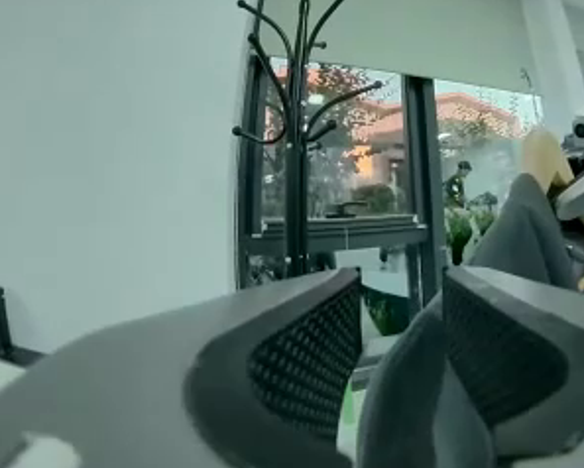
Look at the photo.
How far into the scene is the spot at pixel x=278, y=234, counting from the camera? Use a full sentence.
Answer: Seen from the camera, the spot at pixel x=278, y=234 lies at a depth of 116.6 centimeters.
Say whether the spot at pixel x=343, y=44 is located less than 56 centimeters from the camera that shot this.
Answer: No.
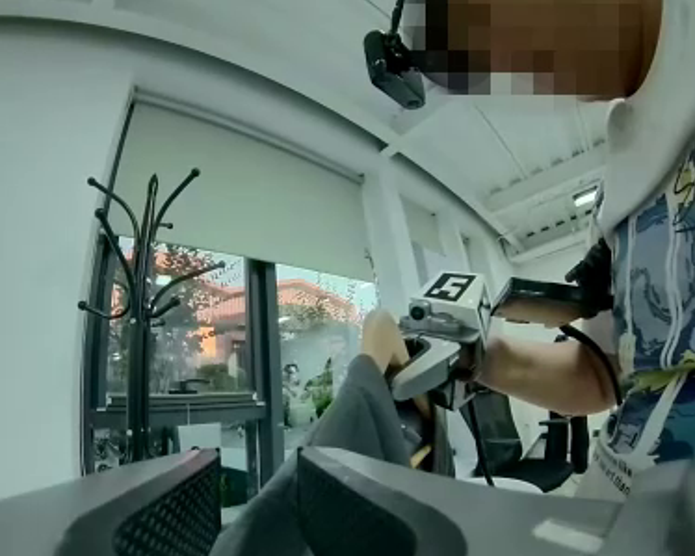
How far into the scene is the spot at pixel x=393, y=372, counting from the camera? Use a full sentence.
Answer: Seen from the camera, the spot at pixel x=393, y=372 lies at a depth of 27.6 centimeters.
Say whether the spot at pixel x=45, y=170 is located less than 38 centimeters from the camera that shot this.
Answer: No.
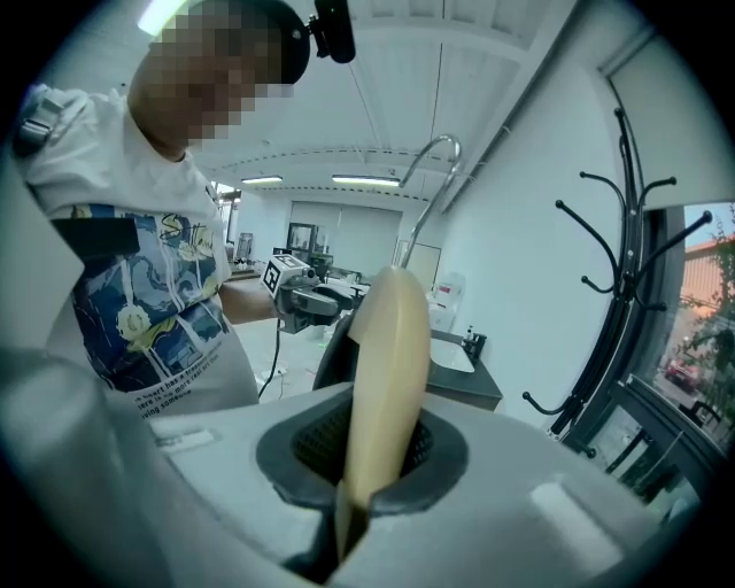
How far into the scene is the spot at pixel x=450, y=196, counting from the camera? Use a full sentence.
Answer: Seen from the camera, the spot at pixel x=450, y=196 lies at a depth of 295.2 centimeters.
Say whether the spot at pixel x=478, y=404 is located less than 54 centimeters from the camera that shot this.
Answer: No.
